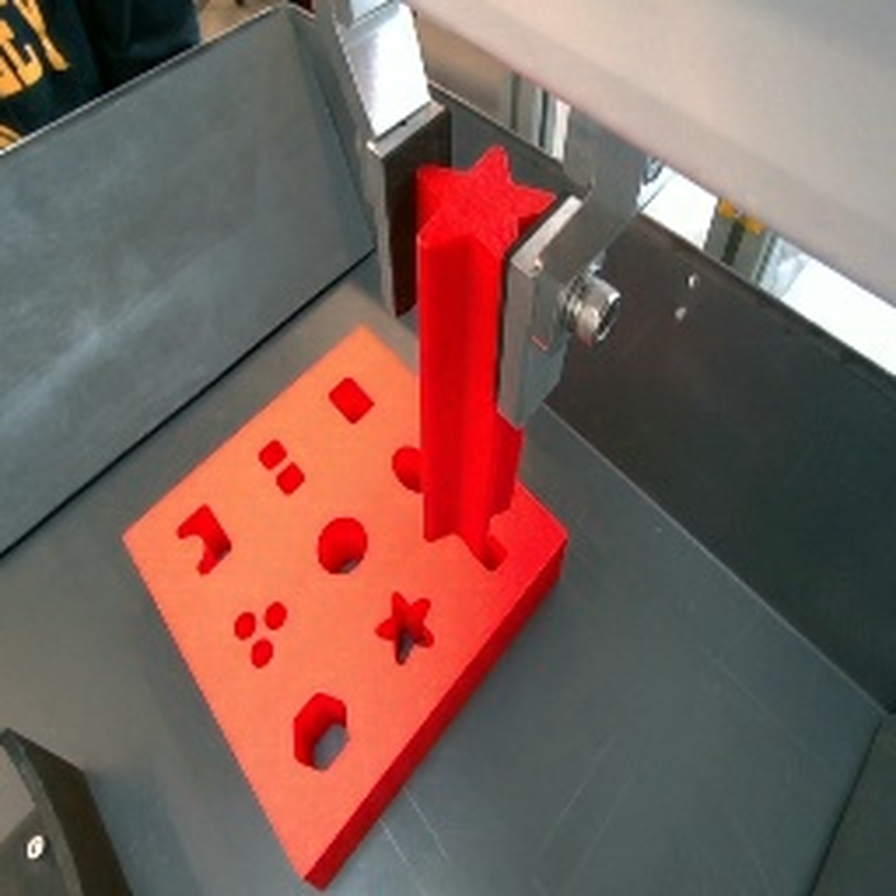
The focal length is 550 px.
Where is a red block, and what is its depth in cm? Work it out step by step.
Pixel: (295, 575)
Opposite edges: (201, 465), (448, 718)
Apparent size = sqrt((448 - 201)^2 + (718 - 465)^2) = 354 px
Physical size ≈ 23.3 cm
Distance from the camera = focal length * physical size / apparent size = 550 * 23.3 / 354 = 36.2 cm
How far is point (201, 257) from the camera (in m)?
0.52
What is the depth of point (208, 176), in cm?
51.7
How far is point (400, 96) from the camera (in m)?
0.13
